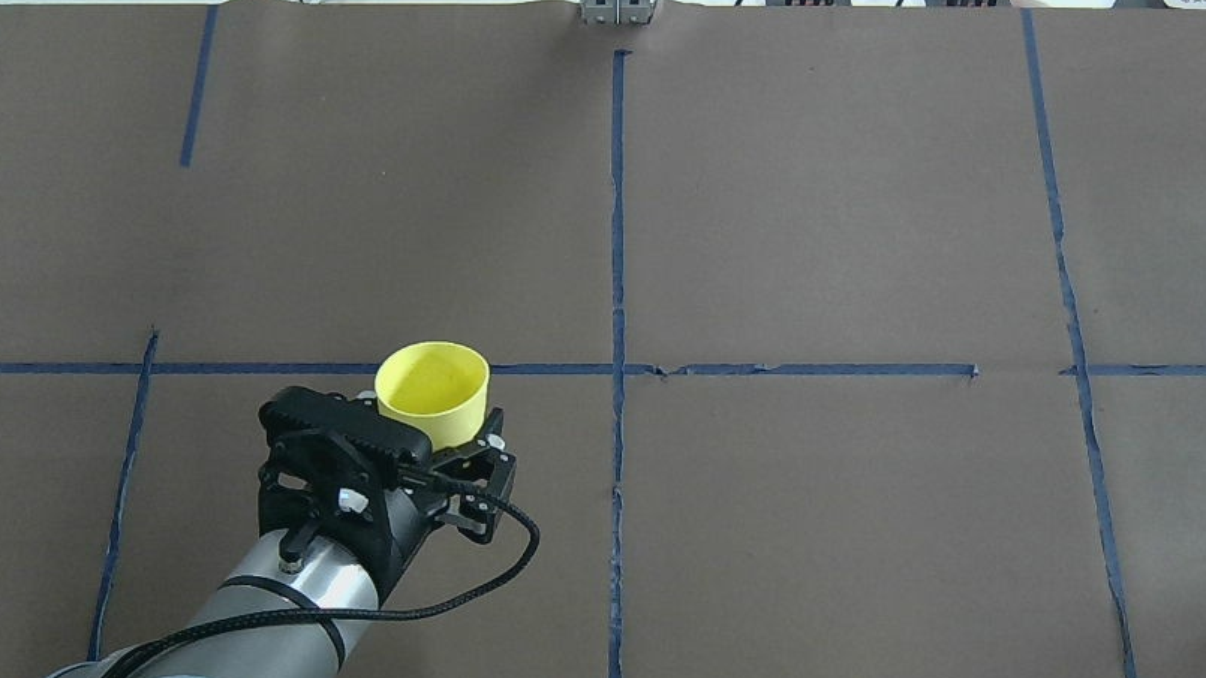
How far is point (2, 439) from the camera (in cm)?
86.7
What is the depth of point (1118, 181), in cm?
97.1
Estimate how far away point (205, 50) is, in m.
1.016
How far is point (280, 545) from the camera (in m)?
0.543
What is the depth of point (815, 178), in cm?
97.0
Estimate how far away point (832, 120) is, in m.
0.994
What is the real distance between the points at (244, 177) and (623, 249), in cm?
35.7
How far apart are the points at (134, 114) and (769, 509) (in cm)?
70.4
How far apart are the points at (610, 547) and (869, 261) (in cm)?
35.4
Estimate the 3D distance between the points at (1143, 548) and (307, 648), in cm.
65.8
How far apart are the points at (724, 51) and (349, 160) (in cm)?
37.6
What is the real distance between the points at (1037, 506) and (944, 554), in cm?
8.9
